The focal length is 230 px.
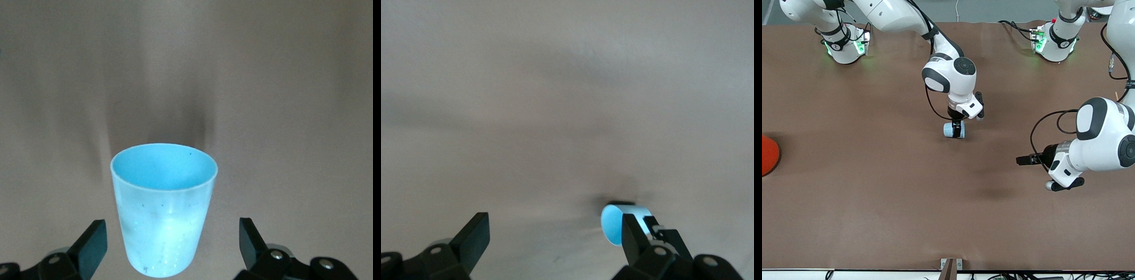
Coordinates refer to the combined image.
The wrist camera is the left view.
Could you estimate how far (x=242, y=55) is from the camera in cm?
19.7

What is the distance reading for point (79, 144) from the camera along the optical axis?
19.0 cm

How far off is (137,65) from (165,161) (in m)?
0.082

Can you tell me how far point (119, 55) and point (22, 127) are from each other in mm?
98

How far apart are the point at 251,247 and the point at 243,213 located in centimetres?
11.3

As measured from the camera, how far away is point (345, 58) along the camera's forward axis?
0.213 meters

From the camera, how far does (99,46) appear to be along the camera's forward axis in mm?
178

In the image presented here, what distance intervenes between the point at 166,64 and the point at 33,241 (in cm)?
19.5

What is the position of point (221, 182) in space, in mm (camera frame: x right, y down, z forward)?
(33, 40, 218)

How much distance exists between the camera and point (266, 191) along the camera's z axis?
0.746ft

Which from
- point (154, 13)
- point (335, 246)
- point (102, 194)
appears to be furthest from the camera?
point (335, 246)

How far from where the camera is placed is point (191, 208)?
13.8 centimetres

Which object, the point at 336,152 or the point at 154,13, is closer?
the point at 154,13

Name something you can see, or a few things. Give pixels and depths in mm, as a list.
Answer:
- cup [163, 198]: 128 mm

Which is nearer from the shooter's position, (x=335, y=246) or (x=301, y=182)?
(x=301, y=182)

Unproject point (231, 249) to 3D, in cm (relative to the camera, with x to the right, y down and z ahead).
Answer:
(4.6, 11.4, 23.5)

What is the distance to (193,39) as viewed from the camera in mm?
188

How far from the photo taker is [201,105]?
20.1 cm
